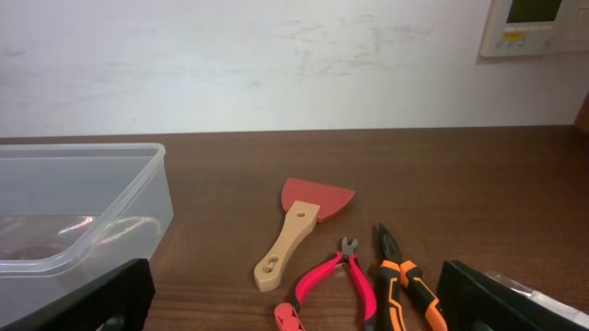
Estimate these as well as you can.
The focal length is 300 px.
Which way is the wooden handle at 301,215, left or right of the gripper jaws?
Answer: right
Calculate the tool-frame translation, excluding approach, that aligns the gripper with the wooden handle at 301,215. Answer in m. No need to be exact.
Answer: 0.01 m right, then 0.14 m down
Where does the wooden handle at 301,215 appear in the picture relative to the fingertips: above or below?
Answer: above
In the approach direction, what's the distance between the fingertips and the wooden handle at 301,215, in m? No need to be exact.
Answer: 0.24 m
